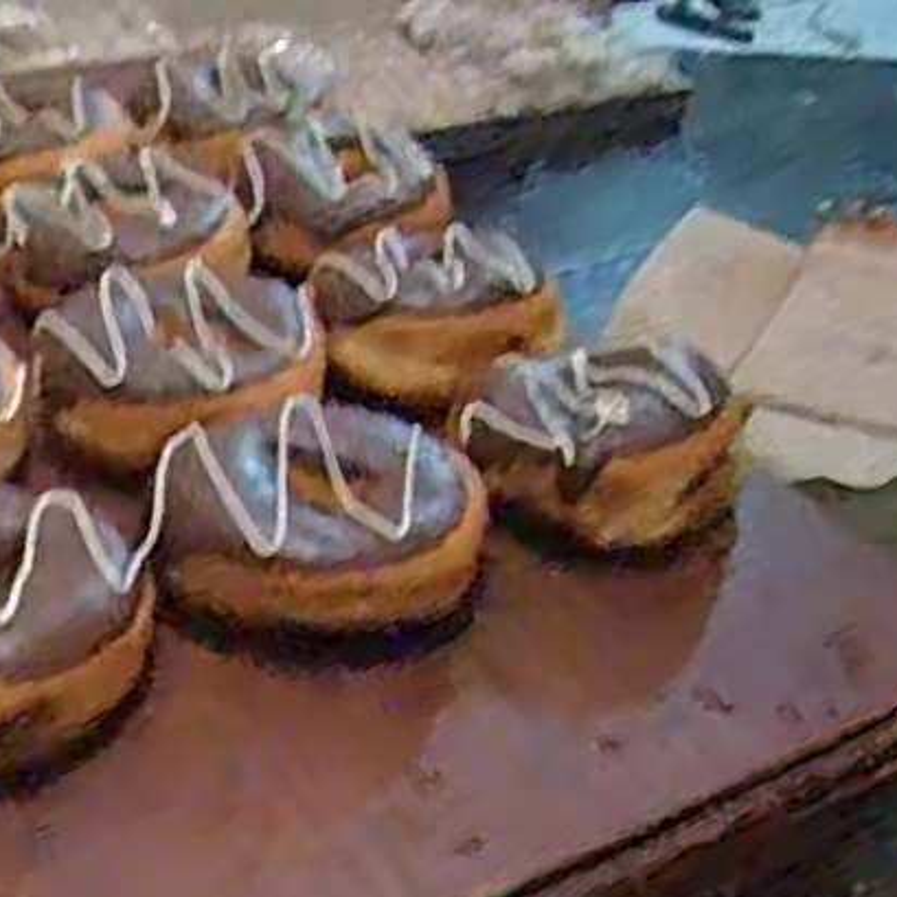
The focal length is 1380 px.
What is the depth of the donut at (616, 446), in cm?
46.3
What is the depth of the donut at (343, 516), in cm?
41.8
